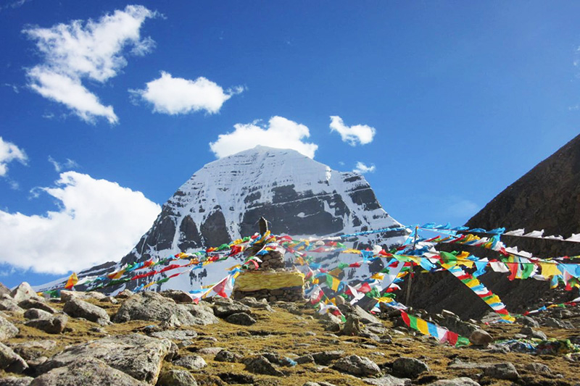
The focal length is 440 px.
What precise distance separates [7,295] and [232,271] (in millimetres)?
5061

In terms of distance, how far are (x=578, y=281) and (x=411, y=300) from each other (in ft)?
86.5

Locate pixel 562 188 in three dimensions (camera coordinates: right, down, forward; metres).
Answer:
(19.86, -0.32, 32.06)

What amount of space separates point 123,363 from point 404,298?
35235 mm

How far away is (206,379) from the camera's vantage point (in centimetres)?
460

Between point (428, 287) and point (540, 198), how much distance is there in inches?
446

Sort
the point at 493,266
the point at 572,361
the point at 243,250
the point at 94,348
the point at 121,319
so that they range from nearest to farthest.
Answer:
the point at 94,348 → the point at 572,361 → the point at 121,319 → the point at 493,266 → the point at 243,250

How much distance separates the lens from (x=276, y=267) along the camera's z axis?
16328 millimetres

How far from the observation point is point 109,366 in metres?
4.06

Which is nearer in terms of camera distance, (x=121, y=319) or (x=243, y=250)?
(x=121, y=319)

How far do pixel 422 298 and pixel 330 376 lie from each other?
3070 centimetres

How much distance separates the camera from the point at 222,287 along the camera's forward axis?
33.9 feet

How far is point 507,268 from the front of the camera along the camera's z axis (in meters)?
9.31

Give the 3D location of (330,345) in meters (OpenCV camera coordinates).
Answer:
(0.63, 2.40, 6.89)

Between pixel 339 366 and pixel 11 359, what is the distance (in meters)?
3.54

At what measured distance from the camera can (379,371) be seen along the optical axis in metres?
5.35

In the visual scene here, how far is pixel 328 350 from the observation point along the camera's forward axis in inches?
252

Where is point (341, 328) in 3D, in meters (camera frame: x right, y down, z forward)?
(1.03, 2.72, 8.82)

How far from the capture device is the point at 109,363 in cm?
413

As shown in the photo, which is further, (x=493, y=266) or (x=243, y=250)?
(x=243, y=250)

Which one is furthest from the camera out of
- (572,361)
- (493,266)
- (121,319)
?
(493,266)

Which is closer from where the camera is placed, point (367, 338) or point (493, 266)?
point (367, 338)

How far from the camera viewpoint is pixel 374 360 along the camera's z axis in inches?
234
